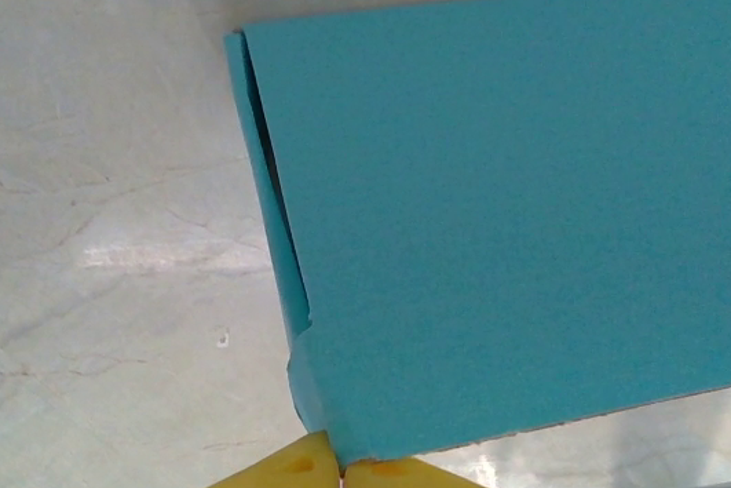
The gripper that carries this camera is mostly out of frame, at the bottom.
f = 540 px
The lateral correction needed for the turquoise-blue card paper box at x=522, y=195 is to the right.
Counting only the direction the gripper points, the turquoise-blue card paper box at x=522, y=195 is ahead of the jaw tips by 5.3 centimetres.
